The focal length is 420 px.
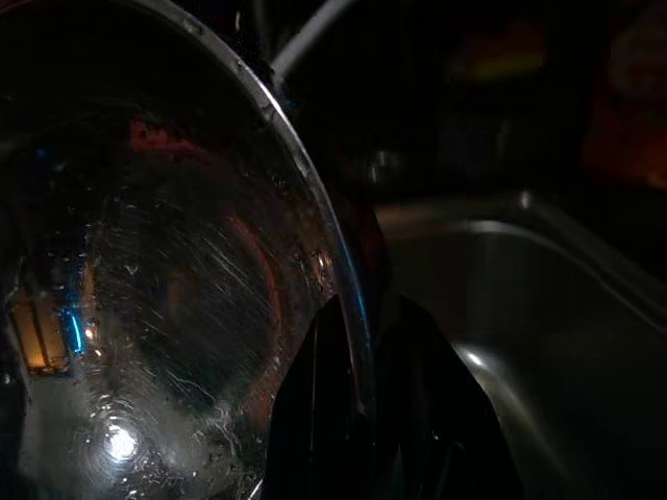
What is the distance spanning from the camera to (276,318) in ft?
0.40

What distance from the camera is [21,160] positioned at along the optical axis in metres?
0.14

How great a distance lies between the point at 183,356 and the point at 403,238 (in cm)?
31.8

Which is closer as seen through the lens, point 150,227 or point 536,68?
point 150,227

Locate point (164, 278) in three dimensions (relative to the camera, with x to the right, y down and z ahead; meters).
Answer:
(-0.056, 0.013, 0.140)

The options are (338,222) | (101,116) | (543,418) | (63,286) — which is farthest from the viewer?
(543,418)

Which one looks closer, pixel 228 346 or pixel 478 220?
pixel 228 346

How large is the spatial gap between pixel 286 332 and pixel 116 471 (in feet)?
0.28

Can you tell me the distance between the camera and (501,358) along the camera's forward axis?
0.45 m

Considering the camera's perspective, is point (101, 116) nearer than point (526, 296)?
Yes

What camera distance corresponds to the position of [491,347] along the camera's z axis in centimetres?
45.7

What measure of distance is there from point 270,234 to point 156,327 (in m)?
0.06

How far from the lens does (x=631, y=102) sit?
37.2cm

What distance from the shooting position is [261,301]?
0.408ft

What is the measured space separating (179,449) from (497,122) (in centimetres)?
40.9

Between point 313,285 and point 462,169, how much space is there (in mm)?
394

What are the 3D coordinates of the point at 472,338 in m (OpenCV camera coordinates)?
(0.154, 0.108, 0.469)

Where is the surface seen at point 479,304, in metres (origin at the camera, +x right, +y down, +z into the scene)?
(0.157, 0.069, 0.455)

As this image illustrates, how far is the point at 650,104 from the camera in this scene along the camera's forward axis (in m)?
0.36

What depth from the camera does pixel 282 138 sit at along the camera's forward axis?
0.07 metres

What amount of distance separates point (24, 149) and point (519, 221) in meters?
0.41

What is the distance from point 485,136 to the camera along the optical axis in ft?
1.44

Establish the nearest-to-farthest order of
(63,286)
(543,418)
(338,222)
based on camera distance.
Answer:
(338,222), (63,286), (543,418)
